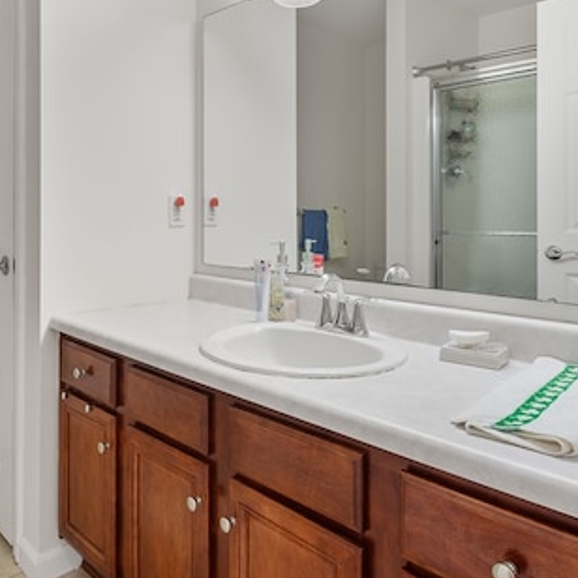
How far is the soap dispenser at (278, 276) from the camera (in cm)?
164.6
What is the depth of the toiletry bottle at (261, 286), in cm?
166.4
